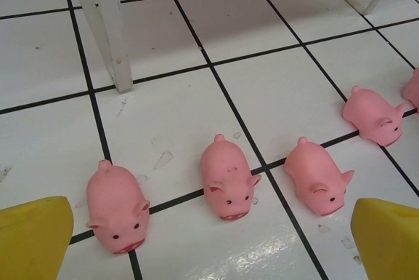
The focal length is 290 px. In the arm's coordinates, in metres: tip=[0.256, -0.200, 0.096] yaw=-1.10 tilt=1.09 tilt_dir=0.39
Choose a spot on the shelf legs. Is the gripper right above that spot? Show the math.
Shelf legs: pixel (111, 12)
Going straight down, the gripper lands at: (186, 255)
Gap right in the picture ≈ -0.055 m
Gap up in the picture ≈ 0.110 m
Picture right, in the arm's axes = (cos(yaw), sin(yaw)) = (cos(-1.10), sin(-1.10)) = (0.454, -0.891)
Picture up, in the arm's axes = (-sin(yaw), cos(yaw)) = (0.891, 0.454)
Move = gap right * picture right + gap up * picture up = -0.055 * (0.454, -0.891) + 0.110 * (0.891, 0.454) = (0.073, 0.099) m
Goal = tip + move = (0.256, -0.200) + (0.073, 0.099) = (0.329, -0.101) m
Distance to move = sqrt(0.073^2 + 0.099^2) = 0.123 m
Lined up (within 0.02 m)? 0.123 >= 0.02, so no
